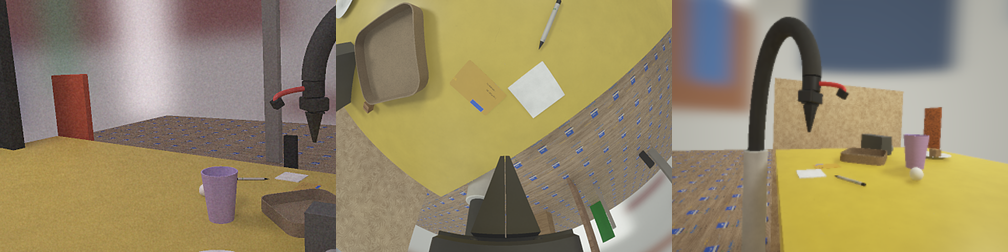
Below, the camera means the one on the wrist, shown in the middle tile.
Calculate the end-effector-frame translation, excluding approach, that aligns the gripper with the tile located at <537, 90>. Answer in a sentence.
Go 5.4 centimeters to the right and 4.6 centimeters up.

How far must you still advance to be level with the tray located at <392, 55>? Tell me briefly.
Still 10.5 centimeters.

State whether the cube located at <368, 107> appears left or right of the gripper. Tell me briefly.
Left!

